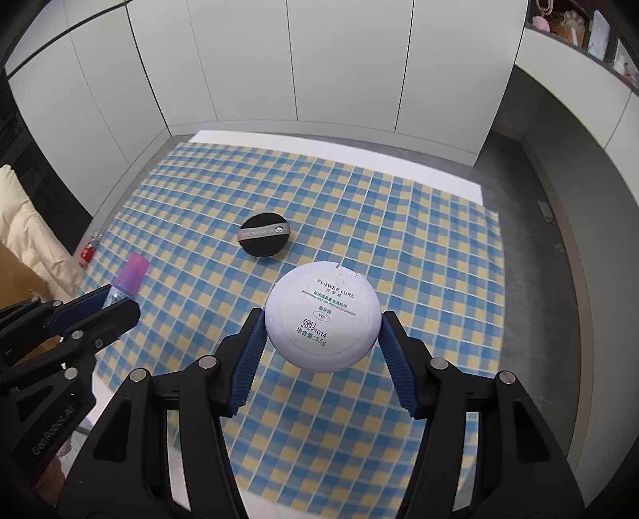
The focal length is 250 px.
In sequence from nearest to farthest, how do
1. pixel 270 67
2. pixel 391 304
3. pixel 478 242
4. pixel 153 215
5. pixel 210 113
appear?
pixel 391 304 < pixel 478 242 < pixel 153 215 < pixel 270 67 < pixel 210 113

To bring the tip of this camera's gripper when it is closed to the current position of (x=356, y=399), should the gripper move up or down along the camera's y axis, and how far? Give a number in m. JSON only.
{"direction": "down", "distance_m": 0.097}

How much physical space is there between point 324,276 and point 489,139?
5.481 feet

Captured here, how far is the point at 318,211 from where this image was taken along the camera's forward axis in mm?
300

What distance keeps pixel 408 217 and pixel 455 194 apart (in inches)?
3.88

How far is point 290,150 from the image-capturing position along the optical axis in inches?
14.41

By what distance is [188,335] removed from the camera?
223mm

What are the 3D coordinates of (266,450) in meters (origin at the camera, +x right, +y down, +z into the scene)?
(-0.048, 0.181, 0.166)

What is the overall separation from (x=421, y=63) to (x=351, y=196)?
2.735 feet

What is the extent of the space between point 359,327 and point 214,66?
4.217 feet

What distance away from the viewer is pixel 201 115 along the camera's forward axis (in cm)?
112.2

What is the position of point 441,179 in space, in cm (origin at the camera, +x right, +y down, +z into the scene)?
(18.3, -10.8, 32.8)

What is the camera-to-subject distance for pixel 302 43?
72.3cm

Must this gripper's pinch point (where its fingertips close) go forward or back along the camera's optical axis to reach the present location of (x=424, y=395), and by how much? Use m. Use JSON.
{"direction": "back", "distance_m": 0.065}

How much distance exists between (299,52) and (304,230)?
3.028ft

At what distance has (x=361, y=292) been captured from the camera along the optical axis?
116 mm

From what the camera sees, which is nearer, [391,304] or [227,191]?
[391,304]

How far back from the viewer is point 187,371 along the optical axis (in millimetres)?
68

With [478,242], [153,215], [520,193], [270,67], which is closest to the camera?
[478,242]

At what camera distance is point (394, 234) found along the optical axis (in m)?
0.280

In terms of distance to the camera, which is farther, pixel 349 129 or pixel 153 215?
pixel 349 129

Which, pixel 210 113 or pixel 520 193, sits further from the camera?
pixel 210 113

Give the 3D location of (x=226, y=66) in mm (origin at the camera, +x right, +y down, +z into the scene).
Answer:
(-436, -862, 846)

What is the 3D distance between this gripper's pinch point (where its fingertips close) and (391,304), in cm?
13.0

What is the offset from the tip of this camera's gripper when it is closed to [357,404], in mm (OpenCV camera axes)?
(32, 101, 60)

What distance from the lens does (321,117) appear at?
3.404ft

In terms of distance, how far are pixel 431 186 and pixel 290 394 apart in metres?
0.316
